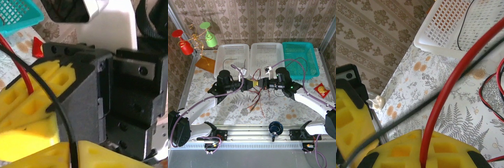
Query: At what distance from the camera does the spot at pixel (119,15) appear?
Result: approx. 130 millimetres
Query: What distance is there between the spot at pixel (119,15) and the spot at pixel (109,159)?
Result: approx. 92 millimetres
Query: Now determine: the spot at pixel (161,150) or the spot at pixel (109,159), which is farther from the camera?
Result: the spot at pixel (161,150)
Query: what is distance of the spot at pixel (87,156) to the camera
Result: approx. 76 millimetres
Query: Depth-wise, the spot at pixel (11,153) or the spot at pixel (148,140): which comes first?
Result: the spot at pixel (11,153)
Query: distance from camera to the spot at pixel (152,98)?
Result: approx. 121 millimetres
